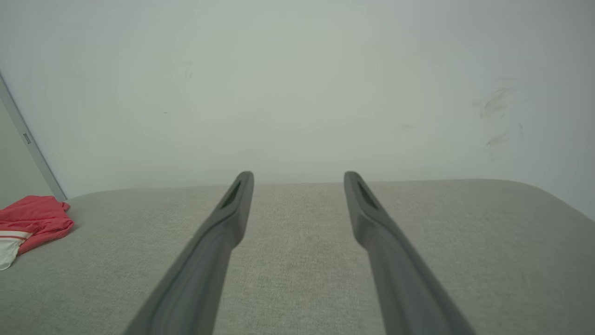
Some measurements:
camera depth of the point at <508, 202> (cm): 35.3
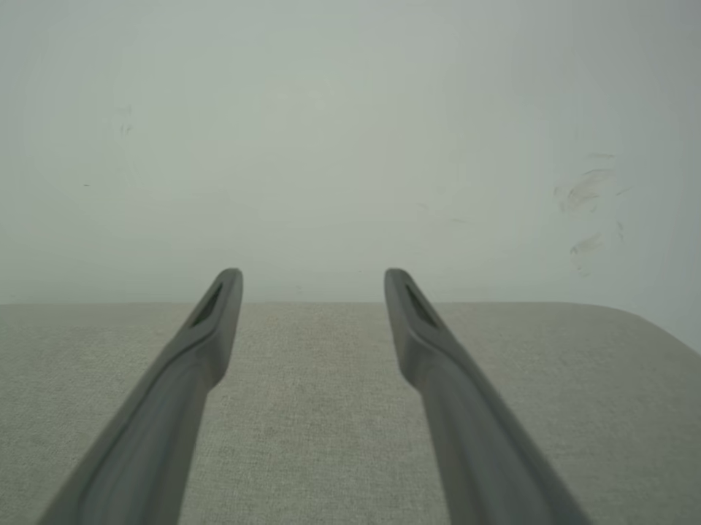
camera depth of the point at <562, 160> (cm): 58.2
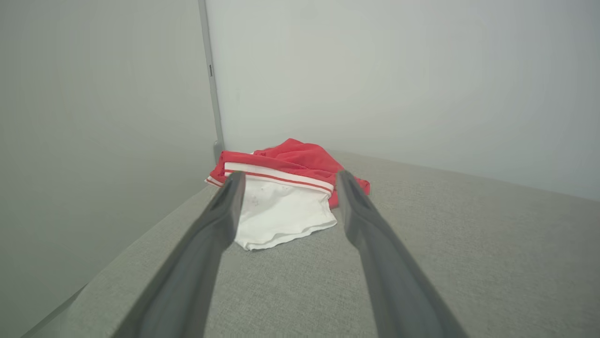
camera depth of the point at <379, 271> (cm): 6.3
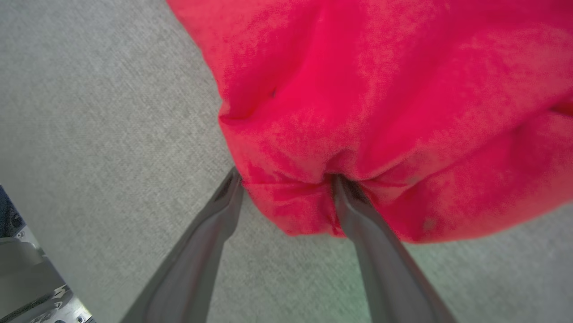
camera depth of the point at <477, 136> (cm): 7.7
